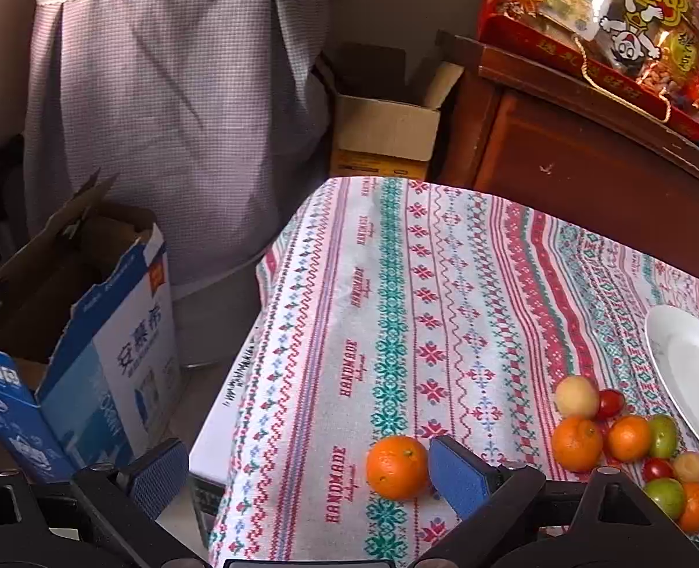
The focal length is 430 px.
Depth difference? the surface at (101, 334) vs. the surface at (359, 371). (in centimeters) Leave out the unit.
10.6

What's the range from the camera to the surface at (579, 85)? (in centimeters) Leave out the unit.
32.8

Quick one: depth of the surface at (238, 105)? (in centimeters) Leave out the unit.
41.9

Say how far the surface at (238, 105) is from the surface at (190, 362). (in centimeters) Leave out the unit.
35.5

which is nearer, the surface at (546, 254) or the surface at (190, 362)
surface at (546, 254)

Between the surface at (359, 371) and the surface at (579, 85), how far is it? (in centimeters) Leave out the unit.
32.6

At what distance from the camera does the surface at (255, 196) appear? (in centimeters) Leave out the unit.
48.6

